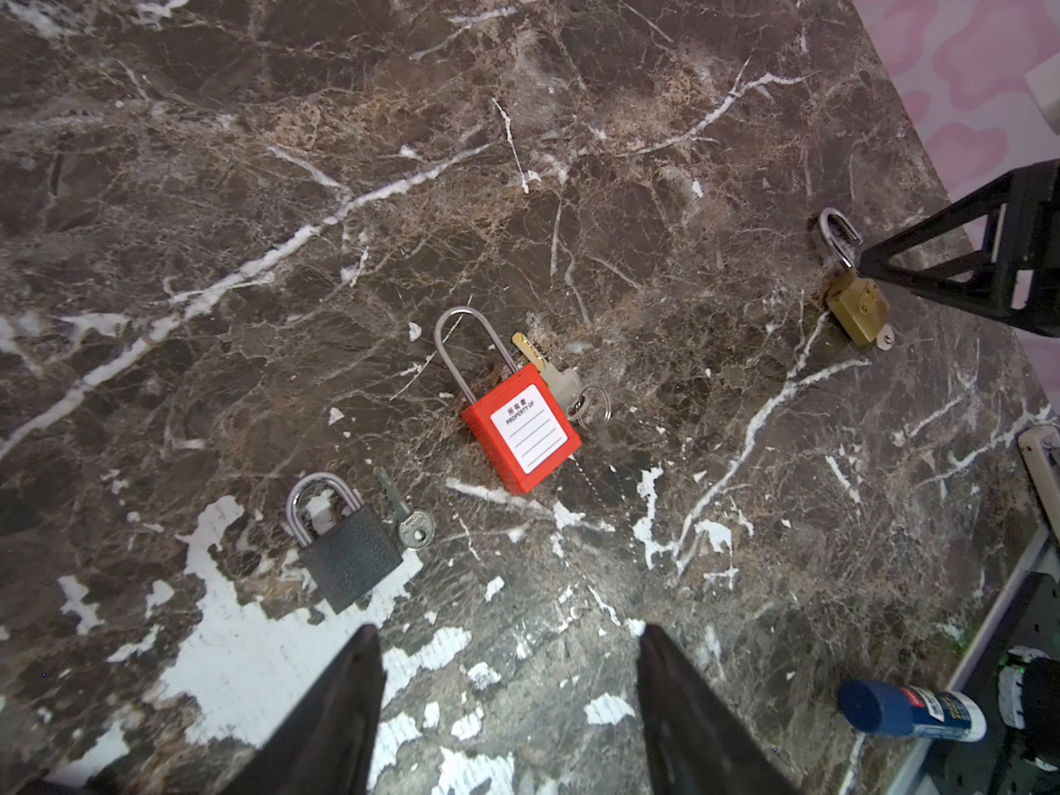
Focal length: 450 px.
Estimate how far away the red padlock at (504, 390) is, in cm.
20.7
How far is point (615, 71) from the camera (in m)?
0.296
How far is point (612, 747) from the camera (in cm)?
21.8
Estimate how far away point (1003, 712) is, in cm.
30.2
